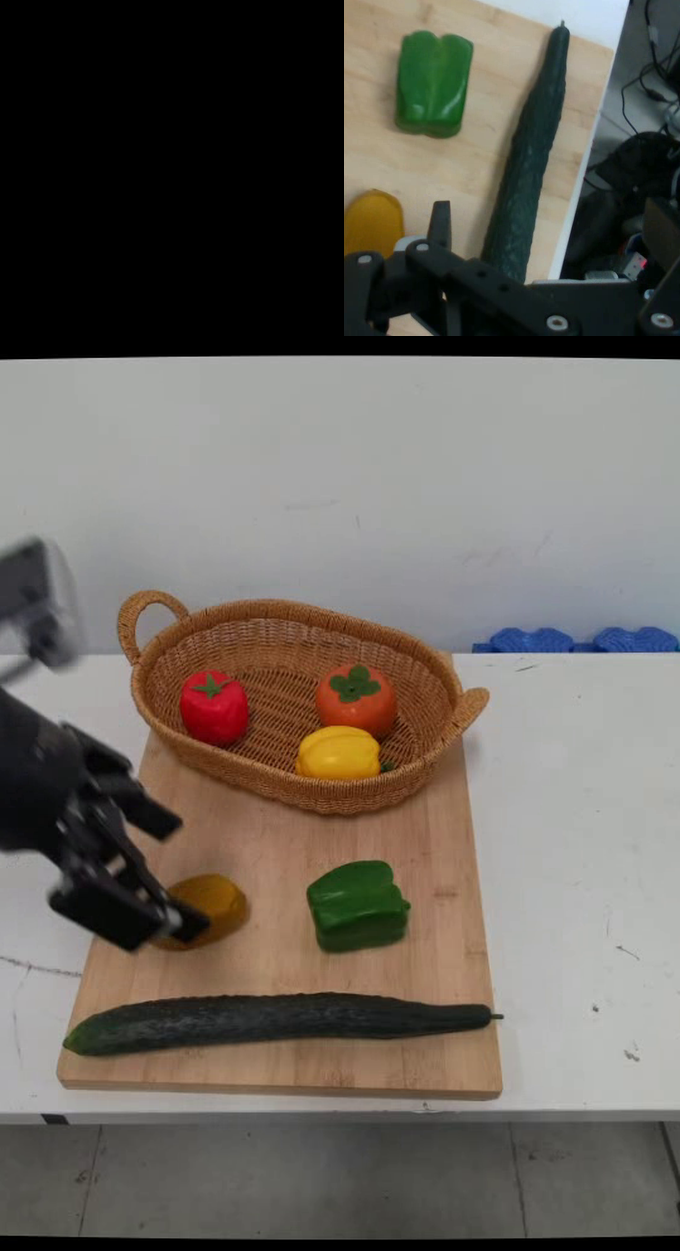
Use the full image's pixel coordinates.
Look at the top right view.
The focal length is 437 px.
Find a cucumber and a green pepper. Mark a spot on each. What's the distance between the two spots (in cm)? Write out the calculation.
Cucumber: at (528, 176), depth ≈ 36.1 cm
Green pepper: at (432, 84), depth ≈ 34.6 cm
Gap in the image plane ≈ 10.7 cm
Depth gap = 36.1 - 34.6 = 1.5 cm
Total distance = sqrt(gap in the image plane^2 + depth gap^2) = sqrt(10.7^2 + 1.5^2) = 10.8 cm
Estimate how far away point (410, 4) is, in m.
0.432
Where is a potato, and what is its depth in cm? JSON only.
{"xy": [371, 221], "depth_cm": 31.8}
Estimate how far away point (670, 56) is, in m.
1.144
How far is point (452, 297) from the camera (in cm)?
12.0
